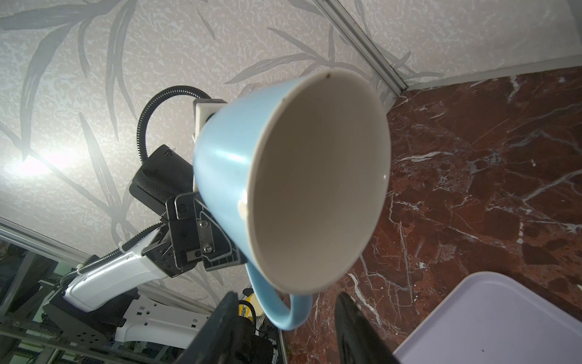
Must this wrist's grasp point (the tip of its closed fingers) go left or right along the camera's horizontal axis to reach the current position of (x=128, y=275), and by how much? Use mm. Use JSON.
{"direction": "left", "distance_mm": 226}

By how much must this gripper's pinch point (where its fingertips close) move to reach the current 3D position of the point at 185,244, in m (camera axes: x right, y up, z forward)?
(-0.090, -0.003, 0.096)

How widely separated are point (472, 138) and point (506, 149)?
0.063 m

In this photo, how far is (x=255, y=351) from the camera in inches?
18.20

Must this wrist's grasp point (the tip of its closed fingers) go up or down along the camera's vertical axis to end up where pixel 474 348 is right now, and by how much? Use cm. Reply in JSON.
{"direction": "down", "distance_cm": 13.2}

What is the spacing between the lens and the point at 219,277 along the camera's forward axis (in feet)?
2.572

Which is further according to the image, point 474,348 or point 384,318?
point 384,318

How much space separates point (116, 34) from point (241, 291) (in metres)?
0.855

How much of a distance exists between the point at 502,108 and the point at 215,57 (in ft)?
2.149

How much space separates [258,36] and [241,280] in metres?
0.786

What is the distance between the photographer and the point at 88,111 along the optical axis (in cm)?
55.7

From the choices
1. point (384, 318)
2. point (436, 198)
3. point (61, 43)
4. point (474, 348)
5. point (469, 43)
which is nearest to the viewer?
point (474, 348)

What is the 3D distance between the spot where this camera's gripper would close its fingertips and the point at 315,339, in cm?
43.0

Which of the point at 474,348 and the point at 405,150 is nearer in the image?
the point at 474,348

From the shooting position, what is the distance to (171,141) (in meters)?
0.618

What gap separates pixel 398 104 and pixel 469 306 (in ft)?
1.752

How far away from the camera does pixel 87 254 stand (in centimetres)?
66.0

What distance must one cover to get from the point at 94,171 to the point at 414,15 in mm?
919

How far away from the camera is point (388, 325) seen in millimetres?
331

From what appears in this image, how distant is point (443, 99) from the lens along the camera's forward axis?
487 mm

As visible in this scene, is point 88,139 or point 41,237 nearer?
point 88,139

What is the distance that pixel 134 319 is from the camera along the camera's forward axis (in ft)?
1.228

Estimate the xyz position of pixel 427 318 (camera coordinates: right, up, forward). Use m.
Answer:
(0.200, -0.175, 0.282)

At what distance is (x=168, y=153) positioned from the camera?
24.8 cm

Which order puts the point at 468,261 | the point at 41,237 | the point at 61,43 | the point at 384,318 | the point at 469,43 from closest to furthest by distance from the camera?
the point at 468,261
the point at 384,318
the point at 469,43
the point at 61,43
the point at 41,237

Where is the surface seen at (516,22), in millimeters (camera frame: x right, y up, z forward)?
(399, 257, 351)

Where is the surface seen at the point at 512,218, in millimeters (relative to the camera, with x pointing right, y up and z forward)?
(310, -44, 276)
